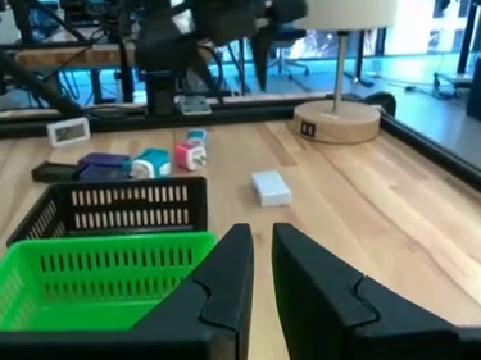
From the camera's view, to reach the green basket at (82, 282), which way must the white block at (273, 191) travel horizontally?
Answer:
left
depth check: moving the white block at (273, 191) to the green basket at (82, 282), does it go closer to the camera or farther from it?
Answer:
closer
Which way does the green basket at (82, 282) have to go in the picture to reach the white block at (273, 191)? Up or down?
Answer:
up
